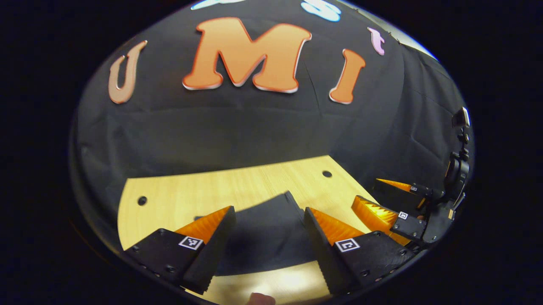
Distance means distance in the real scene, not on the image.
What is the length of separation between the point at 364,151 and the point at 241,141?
85.3 cm

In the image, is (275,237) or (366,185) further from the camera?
(366,185)

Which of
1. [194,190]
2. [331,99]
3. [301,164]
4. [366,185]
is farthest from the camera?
[366,185]

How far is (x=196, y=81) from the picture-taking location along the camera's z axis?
0.30 m

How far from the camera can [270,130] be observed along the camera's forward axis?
51.8cm

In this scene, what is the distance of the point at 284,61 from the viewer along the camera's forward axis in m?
0.34

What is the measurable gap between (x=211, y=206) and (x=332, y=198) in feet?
1.44

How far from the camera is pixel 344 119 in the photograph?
2.007 feet

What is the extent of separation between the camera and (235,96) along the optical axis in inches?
15.28

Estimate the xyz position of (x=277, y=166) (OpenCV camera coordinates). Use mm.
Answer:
(31, 61, 616)

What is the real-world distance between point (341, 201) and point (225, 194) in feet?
1.45

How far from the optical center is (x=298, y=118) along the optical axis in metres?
0.52

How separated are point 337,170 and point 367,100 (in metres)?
0.48

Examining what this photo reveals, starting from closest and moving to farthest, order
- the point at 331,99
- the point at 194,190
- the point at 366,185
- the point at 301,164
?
1. the point at 194,190
2. the point at 331,99
3. the point at 301,164
4. the point at 366,185

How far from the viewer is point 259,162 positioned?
60.8 centimetres

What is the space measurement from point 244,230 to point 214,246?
287 millimetres

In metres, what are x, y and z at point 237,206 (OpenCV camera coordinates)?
(-0.104, 0.183, 0.390)

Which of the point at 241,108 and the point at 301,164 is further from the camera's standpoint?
the point at 301,164

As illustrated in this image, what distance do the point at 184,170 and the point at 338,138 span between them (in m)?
0.80

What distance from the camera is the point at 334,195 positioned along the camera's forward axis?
19.13 inches

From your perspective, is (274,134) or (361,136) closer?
(274,134)

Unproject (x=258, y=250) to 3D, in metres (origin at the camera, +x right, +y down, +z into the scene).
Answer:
(-0.029, 0.272, 0.261)

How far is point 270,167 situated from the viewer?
1.976 feet
